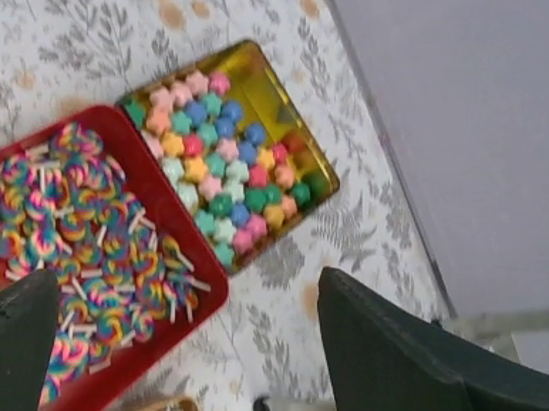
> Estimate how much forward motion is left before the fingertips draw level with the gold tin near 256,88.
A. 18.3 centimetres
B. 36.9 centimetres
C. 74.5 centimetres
B.
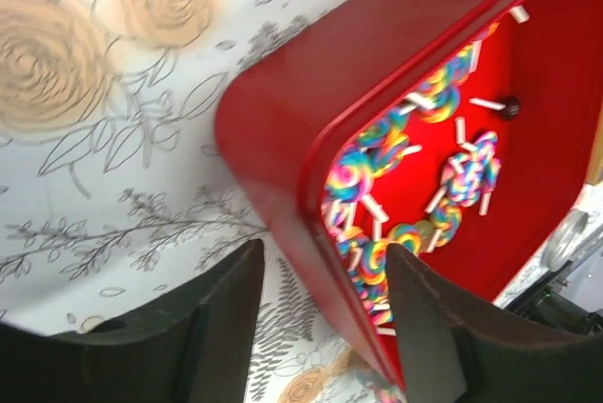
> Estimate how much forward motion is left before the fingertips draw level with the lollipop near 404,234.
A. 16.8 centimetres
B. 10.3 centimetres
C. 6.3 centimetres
C.
